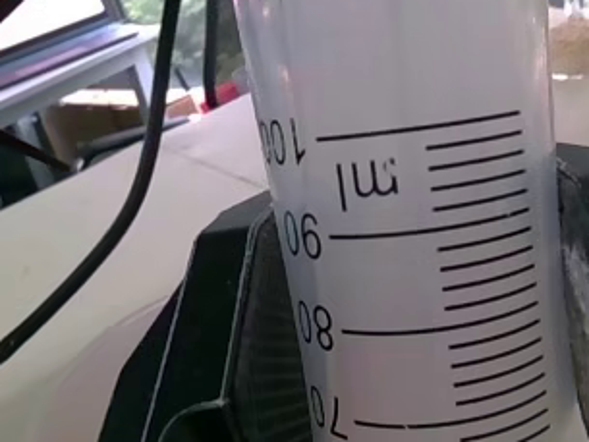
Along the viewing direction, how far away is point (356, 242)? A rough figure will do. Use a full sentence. Point (356, 242) has a depth from the camera of 8 cm.
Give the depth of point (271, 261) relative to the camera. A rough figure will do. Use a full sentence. Looking through the camera, point (271, 261) is about 9 cm away.
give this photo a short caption close-up of upside-down ml markings
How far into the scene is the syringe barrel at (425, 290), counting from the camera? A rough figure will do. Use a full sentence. The distance from the camera to the syringe barrel at (425, 290) is 8 cm.
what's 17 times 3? it's 51
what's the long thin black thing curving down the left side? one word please cable
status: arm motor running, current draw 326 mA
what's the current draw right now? 326 mA
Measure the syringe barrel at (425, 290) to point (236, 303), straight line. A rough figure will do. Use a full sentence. The syringe barrel at (425, 290) and point (236, 303) are 2 cm apart.
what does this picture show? a translucent plastic tube with upside-down black ml markings, held in front of a pale surface with a black cable on the left.
